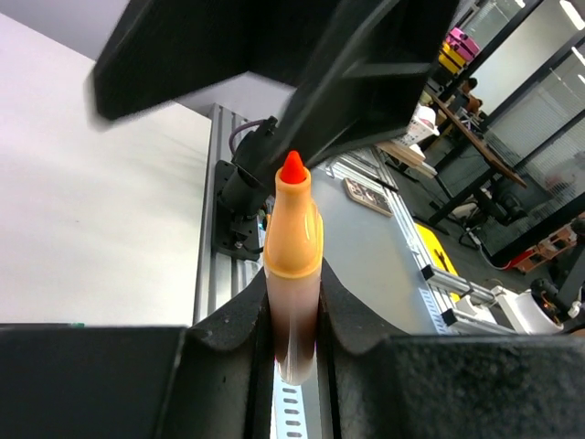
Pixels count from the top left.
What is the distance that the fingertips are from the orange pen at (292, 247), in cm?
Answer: 6.6 centimeters
